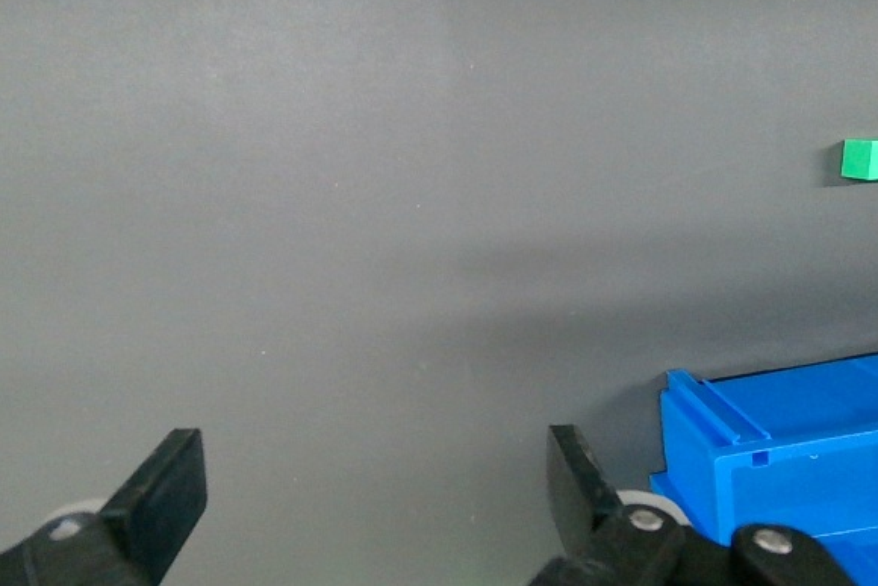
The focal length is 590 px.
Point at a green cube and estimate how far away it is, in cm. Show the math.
Location: (866, 158)
Edge pixels: (866, 140), (866, 182)
Span in the image = 182 - 140 = 42 px
Actual span: about 3.9 cm
Depth = focal length * actual span / span in the image = 590 * 3.9 / 42 = 54.8 cm
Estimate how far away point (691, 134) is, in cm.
54.4
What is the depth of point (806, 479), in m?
0.618
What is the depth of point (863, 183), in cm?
55.6
